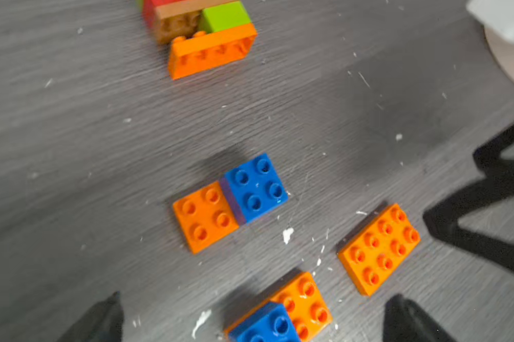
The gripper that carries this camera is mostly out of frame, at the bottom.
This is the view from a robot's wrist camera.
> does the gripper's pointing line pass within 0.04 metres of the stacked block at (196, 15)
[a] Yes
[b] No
[b] No
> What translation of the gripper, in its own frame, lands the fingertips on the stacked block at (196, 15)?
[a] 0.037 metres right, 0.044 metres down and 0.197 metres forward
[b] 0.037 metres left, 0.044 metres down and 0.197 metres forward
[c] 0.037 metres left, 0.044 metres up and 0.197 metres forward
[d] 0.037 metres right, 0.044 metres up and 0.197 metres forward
[c] 0.037 metres left, 0.044 metres up and 0.197 metres forward
